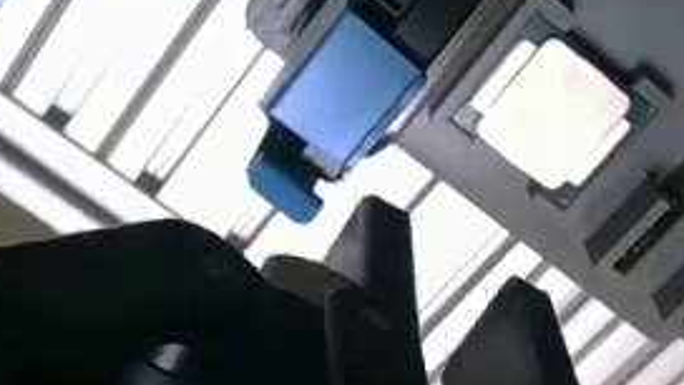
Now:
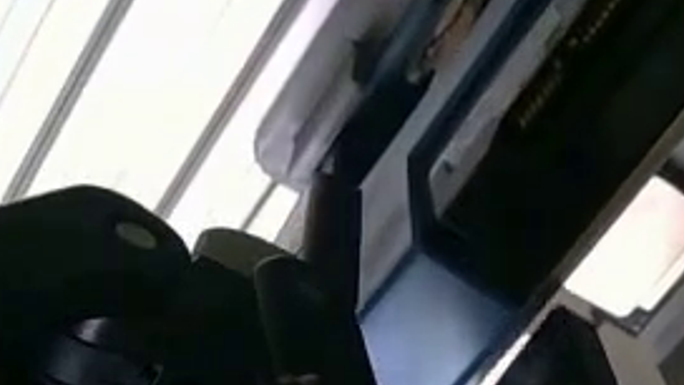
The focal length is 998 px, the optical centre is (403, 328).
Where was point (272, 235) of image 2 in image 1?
[256, 96]
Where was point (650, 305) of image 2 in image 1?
[578, 181]
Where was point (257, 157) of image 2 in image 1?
[249, 24]
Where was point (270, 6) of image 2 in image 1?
out of view
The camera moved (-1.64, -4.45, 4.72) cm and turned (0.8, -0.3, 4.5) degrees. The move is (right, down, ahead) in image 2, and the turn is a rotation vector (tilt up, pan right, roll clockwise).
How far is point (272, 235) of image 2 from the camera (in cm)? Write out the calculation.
Match in image 1: (256, 96)
Lens distortion: small
With the camera's turn undone = (256, 96) rotated by (-0.8, 0.3, -4.5) degrees = (245, 123)
Disparity in y = 123 - 235 = -112 px
Pixels from centre = 123 - 328 = -205 px
Depth = (focal length * move down - pixels from centre * move ahead) / disparity = (998 * (-4.45) - (-205) * 4.72) / (-112) = (-4441.1 - (-967.6)) / (-112) = -3473.5 / (-112) = 31.0 cm
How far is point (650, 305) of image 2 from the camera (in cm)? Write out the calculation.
Match in image 1: (578, 181)
Lens distortion: small
With the camera's turn undone = (578, 181) rotated by (-0.8, 0.3, -4.5) degrees = (572, 182)
Disparity in y = 182 - 305 = -123 px
Pixels from centre = 182 - 328 = -146 px
Depth = (focal length * move down - pixels from centre * move ahead) / disparity = (998 * (-4.45) - (-146) * 4.72) / (-123) = (-4441.1 - (-689.12)) / (-123) = -3751.98 / (-123) = 30.5 cm
